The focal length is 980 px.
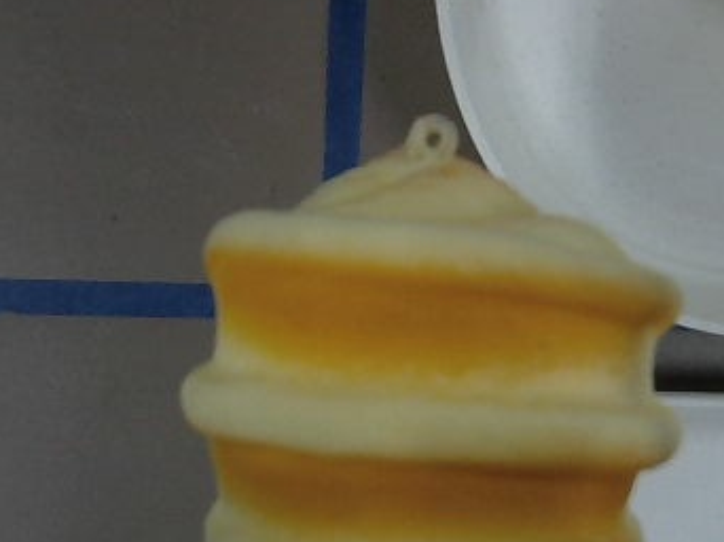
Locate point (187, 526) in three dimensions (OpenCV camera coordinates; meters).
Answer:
(-0.052, 0.075, 0.288)

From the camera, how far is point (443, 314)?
102 mm

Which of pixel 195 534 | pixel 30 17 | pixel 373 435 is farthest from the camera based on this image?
pixel 195 534

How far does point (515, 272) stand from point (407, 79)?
0.573 ft

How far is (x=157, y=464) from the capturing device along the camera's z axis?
28.3cm

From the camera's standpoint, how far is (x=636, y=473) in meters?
0.112

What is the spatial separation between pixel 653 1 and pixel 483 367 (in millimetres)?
197

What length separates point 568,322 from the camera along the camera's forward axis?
0.348 feet

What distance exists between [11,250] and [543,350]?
197 mm

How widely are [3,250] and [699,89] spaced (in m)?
0.196

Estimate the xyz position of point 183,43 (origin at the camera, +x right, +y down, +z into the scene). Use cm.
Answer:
(-4.7, -6.0, 26.0)

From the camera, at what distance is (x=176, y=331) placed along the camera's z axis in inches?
10.83

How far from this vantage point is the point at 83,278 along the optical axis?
0.269 metres

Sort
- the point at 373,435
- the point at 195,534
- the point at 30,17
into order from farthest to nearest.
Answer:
the point at 195,534
the point at 30,17
the point at 373,435

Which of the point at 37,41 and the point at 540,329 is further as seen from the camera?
the point at 37,41

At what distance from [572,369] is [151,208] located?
0.182 m

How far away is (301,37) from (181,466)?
126 millimetres

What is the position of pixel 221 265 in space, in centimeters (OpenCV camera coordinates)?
(-1.6, -0.1, 11.0)

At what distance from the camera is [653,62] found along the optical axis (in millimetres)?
273

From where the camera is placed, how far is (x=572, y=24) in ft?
0.879

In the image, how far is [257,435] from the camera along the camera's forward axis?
0.103 m

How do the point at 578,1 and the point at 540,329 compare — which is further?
the point at 578,1
